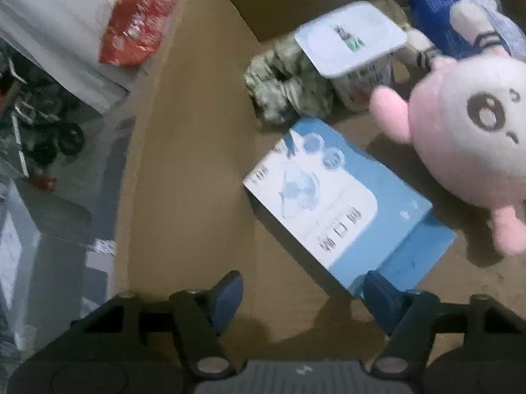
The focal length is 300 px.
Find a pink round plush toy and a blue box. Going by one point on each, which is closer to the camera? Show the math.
Pink round plush toy: pixel (483, 120), depth ≈ 11.7 cm
Blue box: pixel (353, 214), depth ≈ 17.4 cm
Depths: 11.7 < 17.4
Closer to the camera: pink round plush toy
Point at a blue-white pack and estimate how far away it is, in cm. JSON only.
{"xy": [430, 3], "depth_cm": 18.1}
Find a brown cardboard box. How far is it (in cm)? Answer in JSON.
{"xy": [188, 225], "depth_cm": 14.6}
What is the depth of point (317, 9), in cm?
24.0
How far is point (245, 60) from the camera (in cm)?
23.7
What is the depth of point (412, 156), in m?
0.193
